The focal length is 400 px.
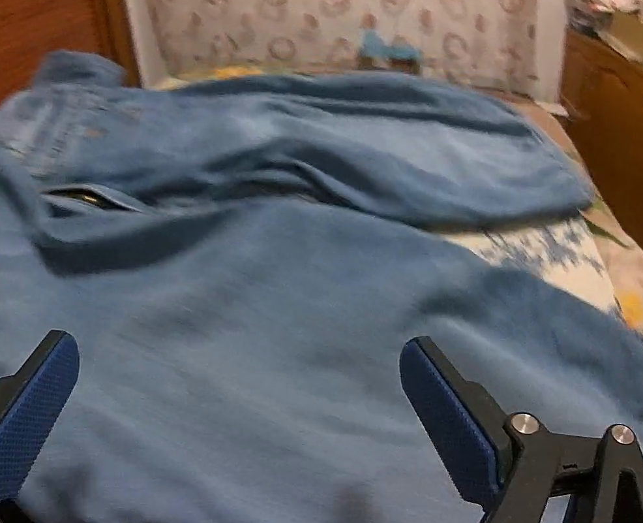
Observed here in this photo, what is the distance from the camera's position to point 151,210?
0.283 m

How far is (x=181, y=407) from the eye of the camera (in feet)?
0.547

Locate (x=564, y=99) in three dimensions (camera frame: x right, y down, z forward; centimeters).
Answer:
(137.0, -80.3, 176.7)

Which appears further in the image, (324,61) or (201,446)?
(324,61)

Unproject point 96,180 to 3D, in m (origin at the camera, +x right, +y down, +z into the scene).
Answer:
(-0.193, -0.069, 0.304)

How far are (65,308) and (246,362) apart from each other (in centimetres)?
11.9

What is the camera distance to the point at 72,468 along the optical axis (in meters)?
0.136

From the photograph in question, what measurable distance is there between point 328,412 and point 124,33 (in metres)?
2.466

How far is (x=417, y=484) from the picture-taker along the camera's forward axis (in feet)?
0.481

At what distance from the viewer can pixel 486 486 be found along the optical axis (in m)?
0.068

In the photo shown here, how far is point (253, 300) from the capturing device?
205 millimetres

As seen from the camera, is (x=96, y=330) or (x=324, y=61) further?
(x=324, y=61)

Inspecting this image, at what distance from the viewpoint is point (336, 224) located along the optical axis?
22.6 centimetres

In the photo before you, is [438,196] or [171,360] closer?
[171,360]

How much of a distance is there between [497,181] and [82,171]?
1.203 ft

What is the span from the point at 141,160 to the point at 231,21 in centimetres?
196.0

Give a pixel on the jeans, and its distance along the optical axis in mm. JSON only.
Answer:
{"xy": [250, 258], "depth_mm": 215}

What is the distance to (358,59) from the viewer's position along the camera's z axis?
5.951ft
